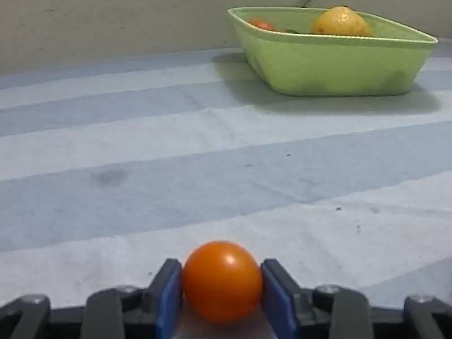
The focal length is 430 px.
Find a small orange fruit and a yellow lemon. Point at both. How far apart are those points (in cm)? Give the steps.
Small orange fruit: at (222, 280), depth ≈ 14.1 cm
Yellow lemon: at (339, 21), depth ≈ 40.7 cm
Difference across the image ≈ 22.5 cm
Depth difference = 40.7 − 14.1 = 26.6 cm
Straight-line distance = √(difference across the image² + depth difference²) = √(22.5² + 26.6²) = 34.8 cm
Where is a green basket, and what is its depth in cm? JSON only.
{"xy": [336, 60], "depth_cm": 33.0}
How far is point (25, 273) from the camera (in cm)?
17.3
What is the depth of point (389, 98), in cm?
36.4
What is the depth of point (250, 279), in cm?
14.3
